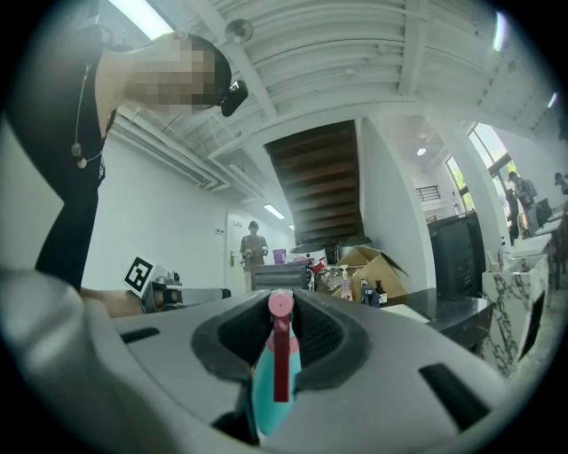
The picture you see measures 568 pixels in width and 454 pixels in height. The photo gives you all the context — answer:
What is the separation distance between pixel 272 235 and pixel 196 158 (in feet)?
10.44

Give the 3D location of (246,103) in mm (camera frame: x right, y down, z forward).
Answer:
(-440, -1426, 1208)

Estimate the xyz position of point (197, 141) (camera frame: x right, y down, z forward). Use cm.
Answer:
(-126.8, -123.5, 157.3)

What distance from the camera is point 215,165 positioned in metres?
2.00

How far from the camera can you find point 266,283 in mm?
1082

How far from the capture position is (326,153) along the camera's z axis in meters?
1.74

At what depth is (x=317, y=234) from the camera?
112.63 inches

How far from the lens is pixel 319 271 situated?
3.431ft

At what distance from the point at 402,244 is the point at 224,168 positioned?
253.2 cm

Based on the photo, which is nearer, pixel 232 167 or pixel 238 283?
pixel 232 167

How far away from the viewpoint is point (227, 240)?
8.474ft

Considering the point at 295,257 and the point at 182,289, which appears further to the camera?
the point at 295,257

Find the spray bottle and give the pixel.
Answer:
(269, 390)

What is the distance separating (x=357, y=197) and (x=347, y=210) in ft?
1.11

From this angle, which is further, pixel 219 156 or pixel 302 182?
pixel 302 182

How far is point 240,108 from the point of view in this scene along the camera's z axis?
1.26 metres

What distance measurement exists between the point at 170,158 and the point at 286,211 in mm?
2997

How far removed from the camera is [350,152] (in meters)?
1.65
